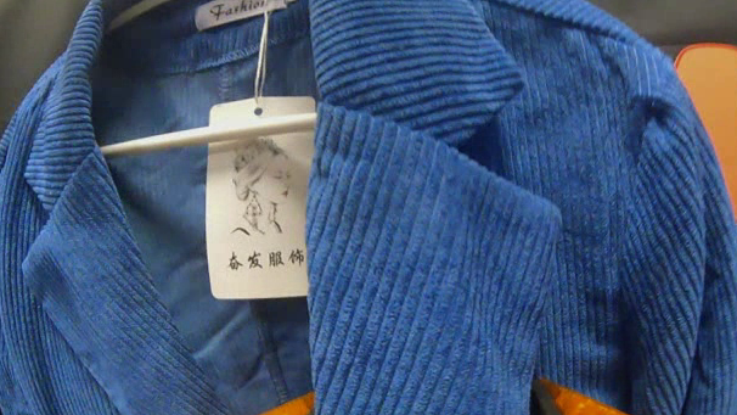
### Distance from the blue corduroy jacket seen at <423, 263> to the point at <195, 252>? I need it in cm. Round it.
It comes to 12 cm.

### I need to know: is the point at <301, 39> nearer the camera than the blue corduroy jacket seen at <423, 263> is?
No.

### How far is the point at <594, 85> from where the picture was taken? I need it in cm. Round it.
I'd say 12 cm.

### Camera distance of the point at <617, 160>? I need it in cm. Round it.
Estimated at 11 cm.

